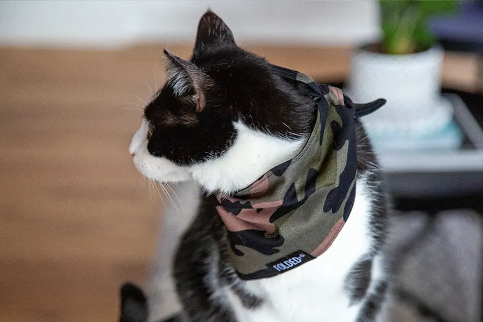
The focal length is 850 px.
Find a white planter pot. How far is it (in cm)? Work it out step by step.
Position in the image: (401, 91)
Endpoints: (352, 66), (450, 116)
Size in pixels = √((450 − 352)² + (116 − 66)²) = 110 px
Physical size ≈ 16.5 cm
Distance from the camera = focal length × physical size ÷ size in pixels = 850 × 16.5 ÷ 110 = 127.5 cm
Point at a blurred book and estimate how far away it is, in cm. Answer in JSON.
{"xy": [438, 146], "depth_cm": 123.8}
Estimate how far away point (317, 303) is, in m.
0.91
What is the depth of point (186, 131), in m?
0.82
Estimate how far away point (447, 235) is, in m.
1.72
